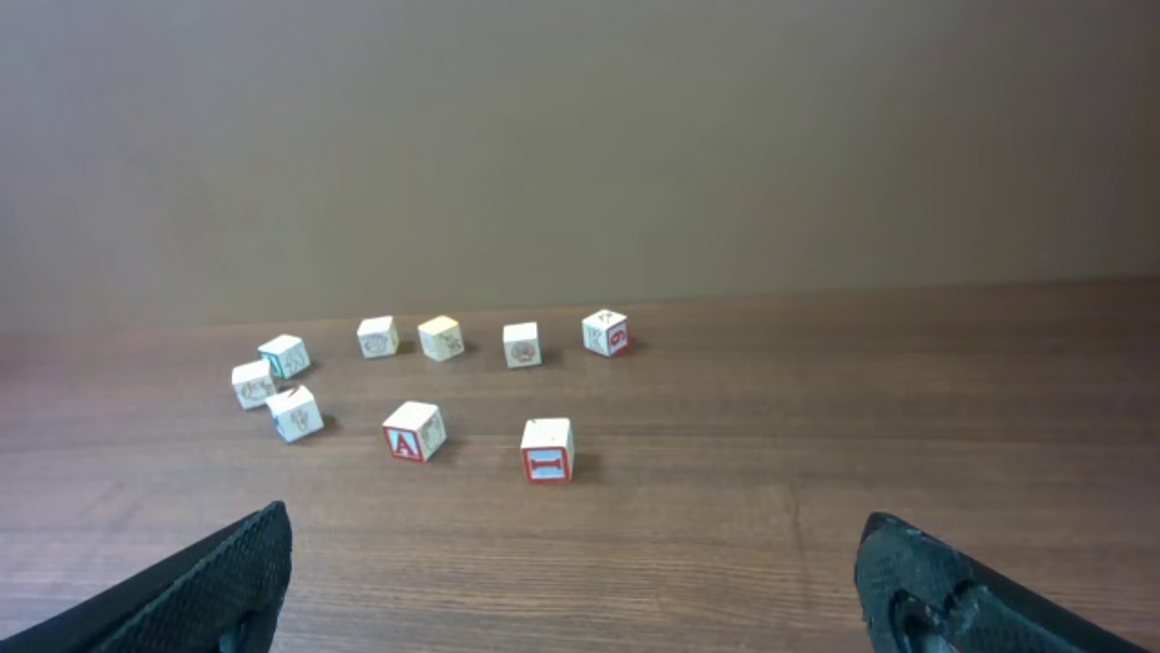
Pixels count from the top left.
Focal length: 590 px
Input: Let's figure out how wide the animal-marked cube located at (412, 427) is. Answer in a sentence.
Output: Side to side, the width of the animal-marked cube located at (412, 427) is about 4.0 cm.
Input: What's the z-distance of the animal-marked cube located at (412, 427) from the camera? Answer in a sentence.
Output: The distance from the camera to the animal-marked cube located at (412, 427) comes out to 40.7 cm.
